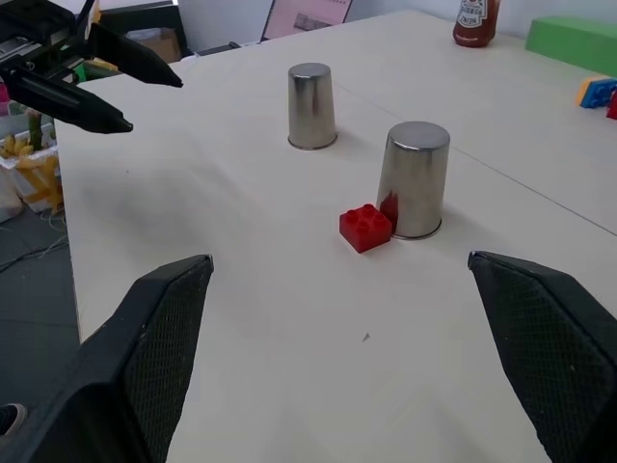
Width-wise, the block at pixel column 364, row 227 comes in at 3.6cm.
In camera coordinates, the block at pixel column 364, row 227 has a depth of 29.0cm.
